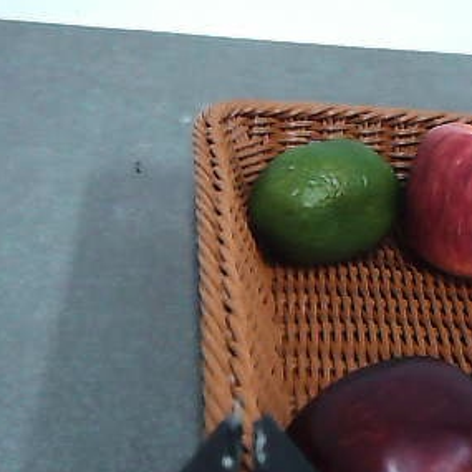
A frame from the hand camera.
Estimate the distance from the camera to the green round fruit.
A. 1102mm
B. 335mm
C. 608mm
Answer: B
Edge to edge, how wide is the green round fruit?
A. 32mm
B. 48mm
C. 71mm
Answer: C
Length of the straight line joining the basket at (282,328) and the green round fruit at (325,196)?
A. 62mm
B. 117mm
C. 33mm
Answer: A
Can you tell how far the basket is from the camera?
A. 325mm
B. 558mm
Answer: A
